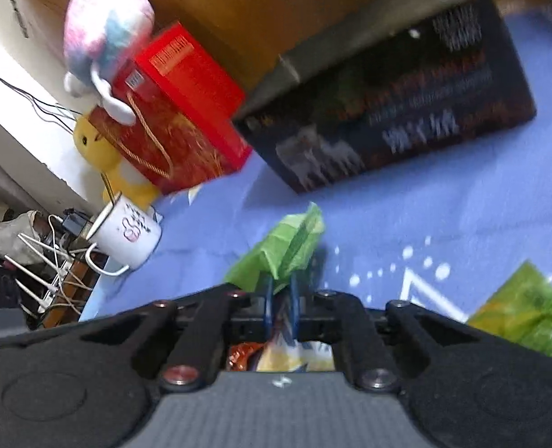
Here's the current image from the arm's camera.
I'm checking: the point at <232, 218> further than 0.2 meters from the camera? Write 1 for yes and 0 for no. 1
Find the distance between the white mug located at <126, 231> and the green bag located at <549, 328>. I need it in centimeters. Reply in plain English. Taking depth into account, the white mug located at <126, 231> and the green bag located at <549, 328> are 45.0 centimeters apart.
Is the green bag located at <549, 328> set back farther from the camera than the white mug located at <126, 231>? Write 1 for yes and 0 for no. 0
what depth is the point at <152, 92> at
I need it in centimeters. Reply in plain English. Seen from the camera, the point at <152, 92> lies at a depth of 35.9 centimeters.
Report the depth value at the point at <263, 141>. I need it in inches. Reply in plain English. From the lens, the point at <263, 141> is about 8.8 inches away.
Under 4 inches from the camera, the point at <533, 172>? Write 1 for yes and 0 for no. 0
